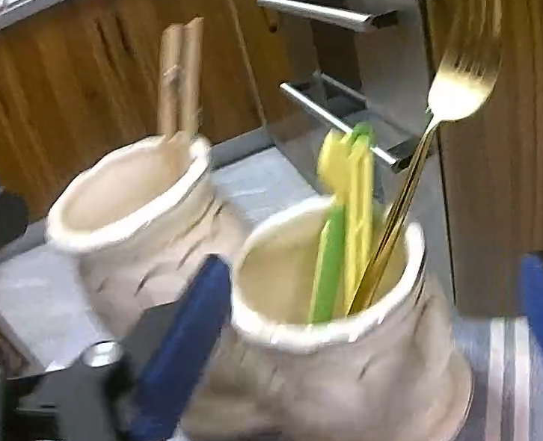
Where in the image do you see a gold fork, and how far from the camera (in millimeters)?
(464, 78), 149 millimeters

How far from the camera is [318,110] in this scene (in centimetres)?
85.2

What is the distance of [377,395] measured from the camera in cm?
16.0

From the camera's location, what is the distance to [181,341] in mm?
95

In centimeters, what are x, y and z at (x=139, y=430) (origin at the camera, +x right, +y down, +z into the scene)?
(-2.6, 3.9, 7.6)

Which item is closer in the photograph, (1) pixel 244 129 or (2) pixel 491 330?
(2) pixel 491 330

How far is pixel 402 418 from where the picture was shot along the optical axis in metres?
0.18

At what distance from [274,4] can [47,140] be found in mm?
983

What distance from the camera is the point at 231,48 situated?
147.1 cm

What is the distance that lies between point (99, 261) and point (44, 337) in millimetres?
1221

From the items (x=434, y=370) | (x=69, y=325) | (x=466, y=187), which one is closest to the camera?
(x=434, y=370)

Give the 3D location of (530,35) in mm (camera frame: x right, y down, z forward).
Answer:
(223, -159, 330)

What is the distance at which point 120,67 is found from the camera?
4.538 feet

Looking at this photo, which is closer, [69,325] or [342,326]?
[342,326]

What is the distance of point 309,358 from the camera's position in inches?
6.06

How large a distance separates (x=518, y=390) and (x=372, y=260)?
4.84 inches

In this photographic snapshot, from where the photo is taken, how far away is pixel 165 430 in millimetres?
84

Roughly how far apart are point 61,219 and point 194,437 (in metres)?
0.15
